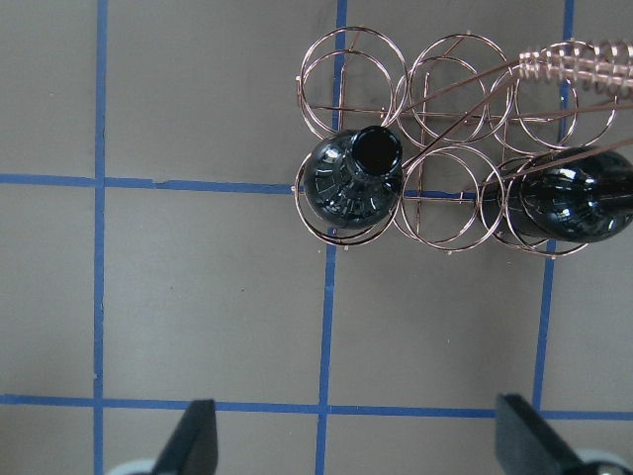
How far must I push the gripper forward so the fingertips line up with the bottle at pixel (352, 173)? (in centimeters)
9.1 cm

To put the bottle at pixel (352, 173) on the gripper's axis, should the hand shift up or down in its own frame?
up

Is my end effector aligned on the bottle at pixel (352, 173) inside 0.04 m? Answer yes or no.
no

